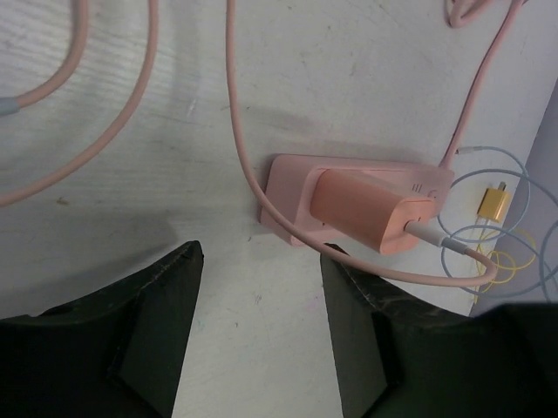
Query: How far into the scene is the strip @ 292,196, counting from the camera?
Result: approximately 164 millimetres
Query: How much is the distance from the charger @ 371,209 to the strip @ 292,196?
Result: approximately 38 millimetres
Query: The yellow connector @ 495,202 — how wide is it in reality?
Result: approximately 40 millimetres
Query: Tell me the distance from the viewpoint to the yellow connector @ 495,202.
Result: approximately 489 millimetres
